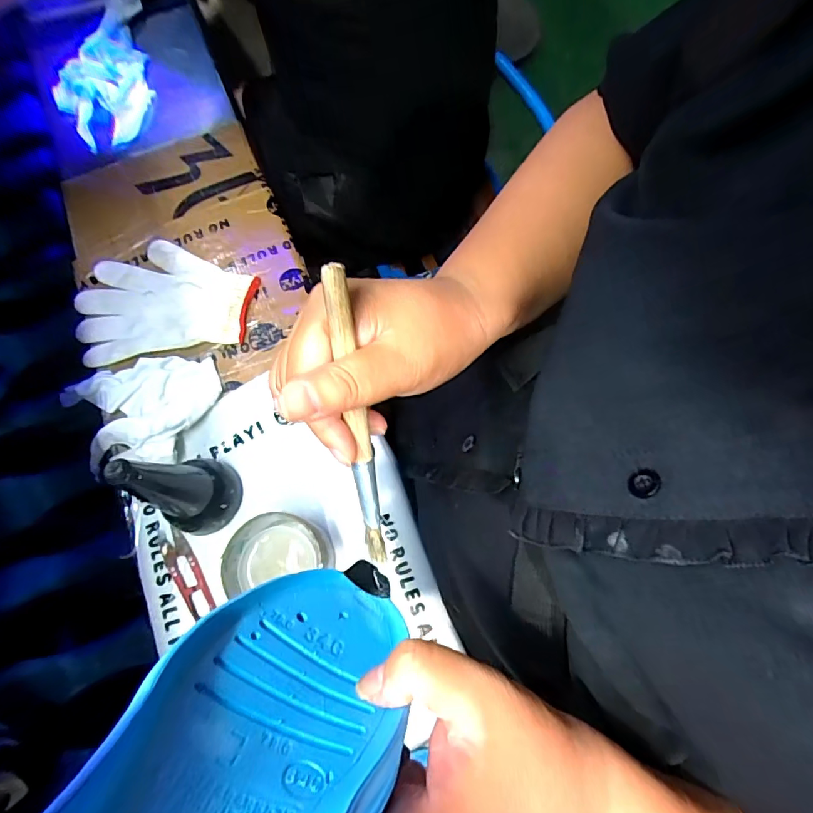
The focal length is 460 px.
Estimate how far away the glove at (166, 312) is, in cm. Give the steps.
Edges: (79, 312), (259, 280)
Physical size across the view: about 20.1 cm
Size in the image = sqrt((259 - 79)^2 + (312 - 280)^2) = 183 px
Depth = focal length * physical size / size in the image = 460 * 20.1 / 183 = 50.5 cm
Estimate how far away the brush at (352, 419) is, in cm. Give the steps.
Edges: (330, 262), (376, 563)
Physical size across the view: about 14.2 cm
Size in the image = sqrt((376 - 330)^2 + (563 - 262)^2) = 304 px
Depth = focal length * physical size / size in the image = 460 * 14.2 / 304 = 21.5 cm
